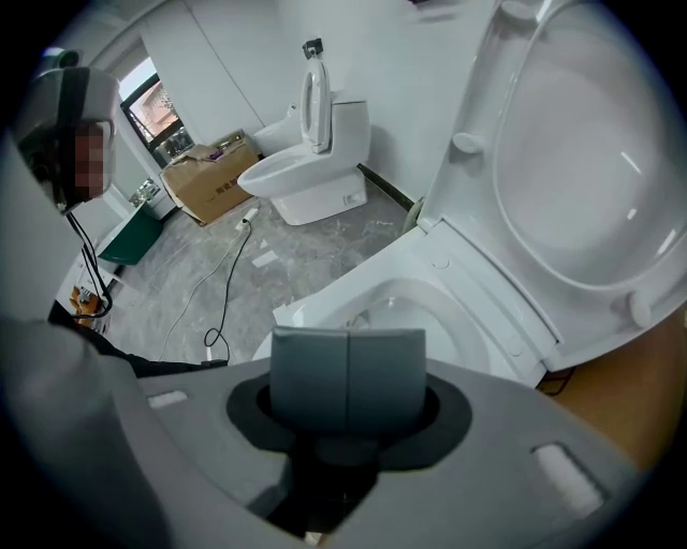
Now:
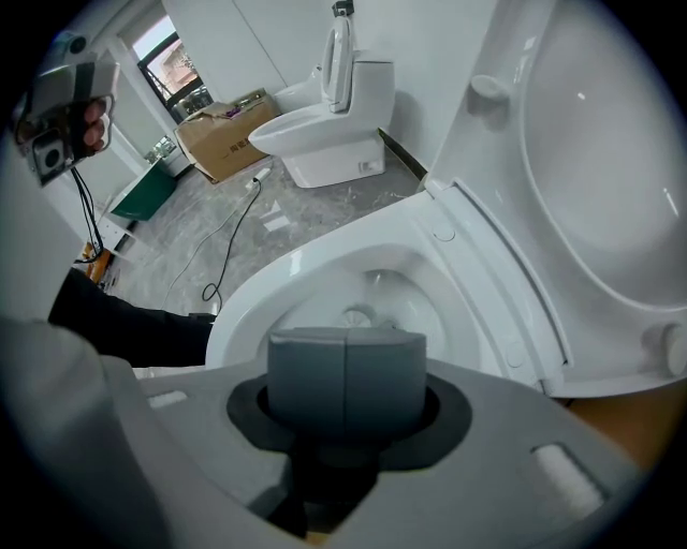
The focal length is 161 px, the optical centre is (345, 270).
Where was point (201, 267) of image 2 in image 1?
[199, 312]
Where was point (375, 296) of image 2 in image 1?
[386, 321]
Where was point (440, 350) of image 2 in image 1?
[452, 357]
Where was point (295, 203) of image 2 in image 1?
[288, 240]
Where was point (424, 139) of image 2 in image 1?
[402, 170]
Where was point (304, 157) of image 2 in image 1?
[292, 196]
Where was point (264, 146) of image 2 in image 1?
[254, 189]
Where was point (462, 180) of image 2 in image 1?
[448, 216]
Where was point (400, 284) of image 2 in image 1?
[408, 307]
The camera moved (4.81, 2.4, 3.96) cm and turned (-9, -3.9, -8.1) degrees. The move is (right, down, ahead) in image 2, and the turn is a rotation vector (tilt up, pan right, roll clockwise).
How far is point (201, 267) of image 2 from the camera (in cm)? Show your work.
Match in image 1: (199, 312)
Lens distortion: too large to triangulate
Depth by eye: about 85.6 cm
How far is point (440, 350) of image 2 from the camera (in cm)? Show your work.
Match in image 1: (452, 357)
Lens distortion: too large to triangulate
Depth by eye: about 27.3 cm
